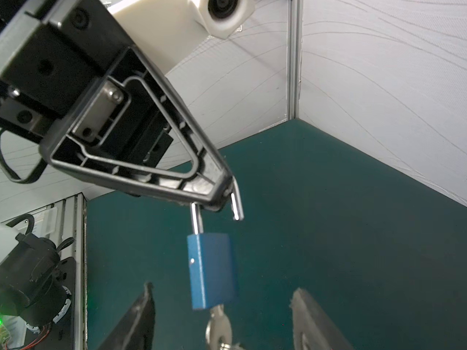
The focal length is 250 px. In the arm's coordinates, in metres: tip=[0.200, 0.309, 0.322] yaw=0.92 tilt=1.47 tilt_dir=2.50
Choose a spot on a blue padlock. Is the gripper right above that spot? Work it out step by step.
Blue padlock: at (211, 271)
Going straight down, the gripper lands at: (220, 304)
Error right in the picture: about -0.002 m
Error up in the picture: about 0.004 m
Picture right, in the arm's axes = (cos(yaw), sin(yaw)) = (cos(0.92), sin(0.92)) = (0.606, 0.796)
Picture up, in the arm's axes = (-sin(yaw), cos(yaw)) = (-0.796, 0.606)
Move = error right * picture right + error up * picture up = -0.002 * (0.606, 0.796) + 0.004 * (-0.796, 0.606) = (-0.004, 0.001) m
New position = tip + move = (0.200, 0.309) + (-0.004, 0.001) = (0.196, 0.310) m
Length of the move = sqrt((-0.004)^2 + 0.001^2) = 0.004 m
Lined up (within 0.02 m)? 0.004 < 0.02, so yes
